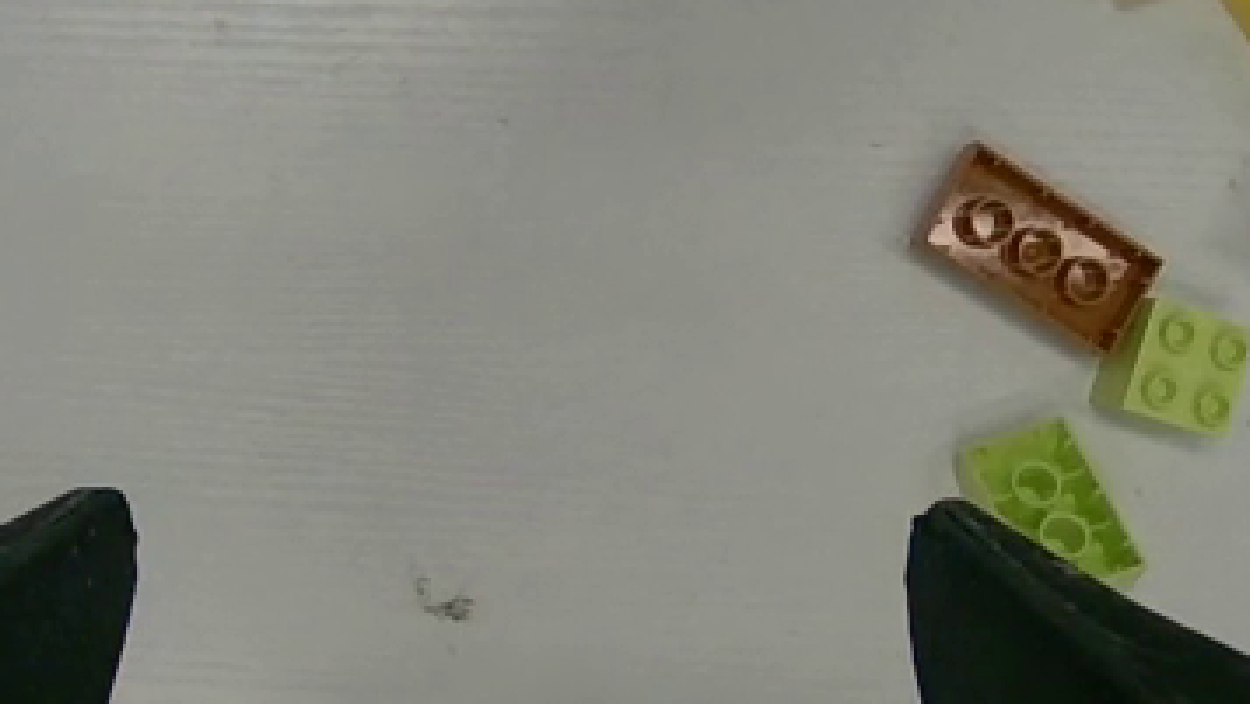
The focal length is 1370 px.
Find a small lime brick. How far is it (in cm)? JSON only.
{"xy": [1178, 366], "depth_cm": 36.5}
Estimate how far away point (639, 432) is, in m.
0.37
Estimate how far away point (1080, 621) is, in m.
0.10
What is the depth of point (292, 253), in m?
0.35
